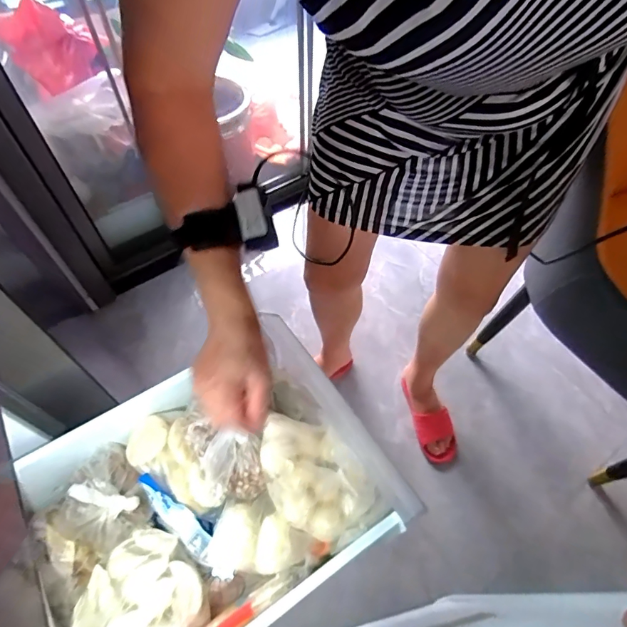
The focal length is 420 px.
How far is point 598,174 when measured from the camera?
663 millimetres

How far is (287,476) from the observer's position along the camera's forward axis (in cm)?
46.6

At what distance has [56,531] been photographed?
0.474 metres

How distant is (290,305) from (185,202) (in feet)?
2.884

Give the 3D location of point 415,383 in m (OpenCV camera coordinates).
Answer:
(0.255, 0.176, 1.058)

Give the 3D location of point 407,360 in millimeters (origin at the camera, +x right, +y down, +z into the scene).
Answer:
(263, 131, 1183)

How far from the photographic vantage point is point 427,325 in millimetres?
851

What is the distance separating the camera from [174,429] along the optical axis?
52.9 centimetres

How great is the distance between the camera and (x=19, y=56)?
3.333ft

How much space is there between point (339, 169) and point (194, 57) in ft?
0.962

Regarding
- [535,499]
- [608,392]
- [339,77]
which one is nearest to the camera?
[339,77]

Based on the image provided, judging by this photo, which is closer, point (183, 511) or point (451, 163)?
point (183, 511)

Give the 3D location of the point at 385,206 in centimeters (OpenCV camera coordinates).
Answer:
(11.0, -16.3, 64.0)

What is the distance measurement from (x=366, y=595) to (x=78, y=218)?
1.178 m

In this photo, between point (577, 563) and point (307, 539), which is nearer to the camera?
point (307, 539)

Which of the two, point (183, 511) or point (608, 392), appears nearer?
point (183, 511)

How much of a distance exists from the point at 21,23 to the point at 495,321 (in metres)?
1.387

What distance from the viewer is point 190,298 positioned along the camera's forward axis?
4.246ft

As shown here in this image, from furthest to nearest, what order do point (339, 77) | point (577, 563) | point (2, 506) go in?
point (577, 563) > point (339, 77) > point (2, 506)

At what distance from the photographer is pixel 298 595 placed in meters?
0.426

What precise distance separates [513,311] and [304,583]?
2.712 feet

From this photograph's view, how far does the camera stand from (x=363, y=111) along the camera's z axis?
21.99 inches

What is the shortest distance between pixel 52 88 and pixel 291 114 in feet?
2.565
